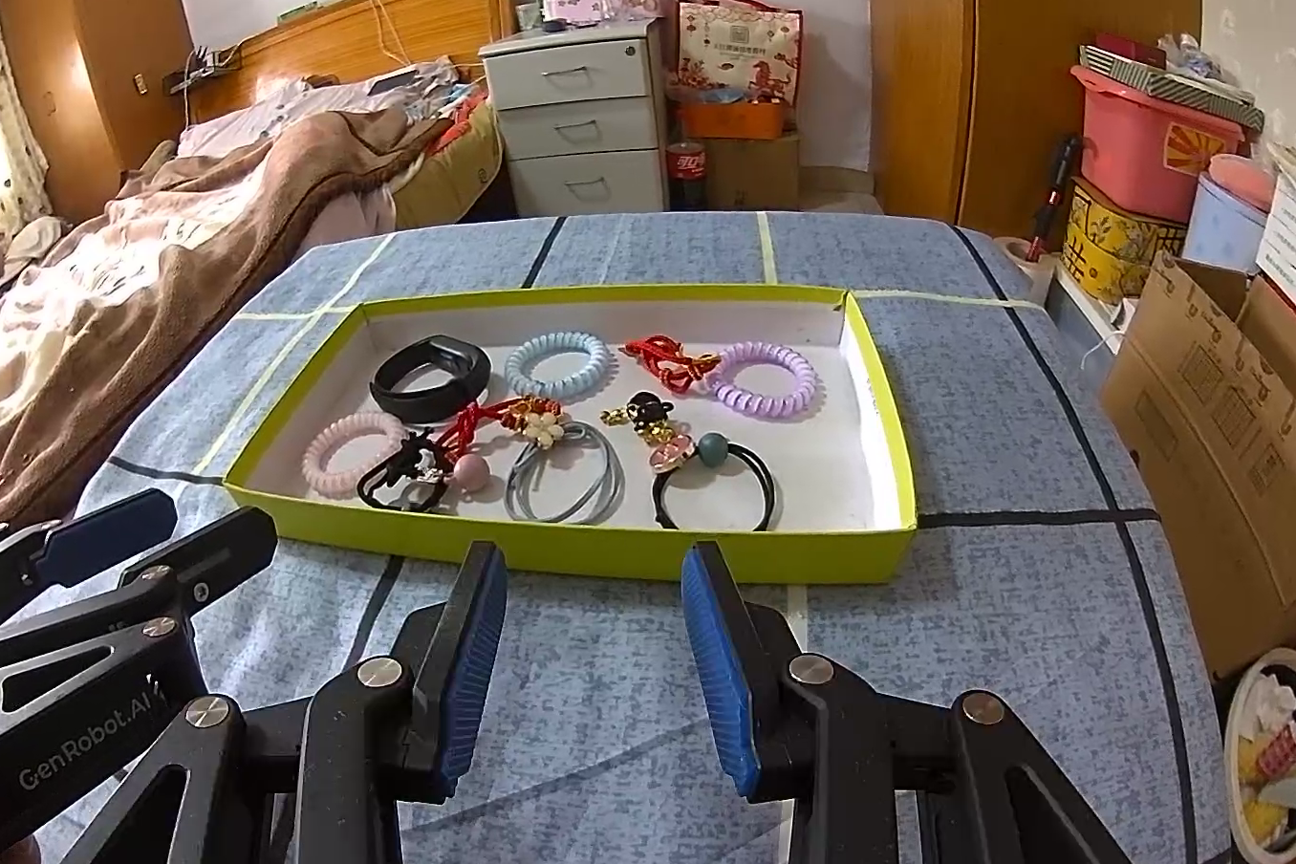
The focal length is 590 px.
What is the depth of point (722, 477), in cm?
23.4
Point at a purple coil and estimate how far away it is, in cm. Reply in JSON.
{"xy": [745, 402], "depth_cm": 25.5}
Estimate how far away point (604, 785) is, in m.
0.15
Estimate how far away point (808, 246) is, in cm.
36.8
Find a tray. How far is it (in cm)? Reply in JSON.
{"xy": [845, 463], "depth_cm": 23.1}
